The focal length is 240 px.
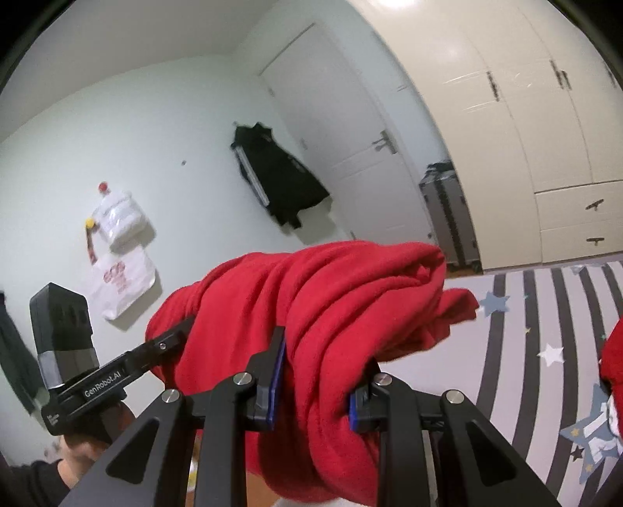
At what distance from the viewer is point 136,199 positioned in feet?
3.84

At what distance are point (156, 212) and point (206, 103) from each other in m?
1.04

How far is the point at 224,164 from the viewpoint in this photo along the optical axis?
1613 millimetres

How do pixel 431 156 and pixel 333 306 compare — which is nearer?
pixel 333 306

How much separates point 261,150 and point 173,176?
0.72 metres

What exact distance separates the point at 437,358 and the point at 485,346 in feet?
0.43

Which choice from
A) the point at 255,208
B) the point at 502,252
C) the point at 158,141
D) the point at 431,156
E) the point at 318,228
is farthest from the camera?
the point at 318,228

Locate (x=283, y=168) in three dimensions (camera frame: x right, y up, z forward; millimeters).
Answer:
(-233, 807, 1799)

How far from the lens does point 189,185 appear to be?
1431 millimetres

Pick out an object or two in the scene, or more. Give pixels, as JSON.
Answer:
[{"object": "striped bed", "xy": [545, 312]}]

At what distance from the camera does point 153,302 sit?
48.01 inches

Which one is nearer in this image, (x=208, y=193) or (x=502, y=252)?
(x=502, y=252)

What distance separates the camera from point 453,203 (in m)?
1.19

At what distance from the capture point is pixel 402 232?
200.5 cm

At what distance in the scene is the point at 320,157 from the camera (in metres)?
2.04

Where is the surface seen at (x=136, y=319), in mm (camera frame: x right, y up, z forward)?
(-1047, -299, 1130)

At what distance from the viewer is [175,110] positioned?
132.3 centimetres

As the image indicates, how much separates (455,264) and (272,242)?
135.5 centimetres
